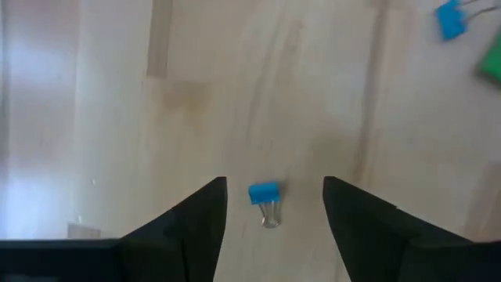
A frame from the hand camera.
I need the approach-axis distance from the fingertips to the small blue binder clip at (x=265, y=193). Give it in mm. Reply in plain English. The small blue binder clip at (x=265, y=193): 15 millimetres.
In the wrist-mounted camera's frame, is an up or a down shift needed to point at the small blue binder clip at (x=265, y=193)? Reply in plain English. Down, toward the small blue binder clip at (x=265, y=193).
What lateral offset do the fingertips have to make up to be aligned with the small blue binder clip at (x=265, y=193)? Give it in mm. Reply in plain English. 4 millimetres left, roughly.
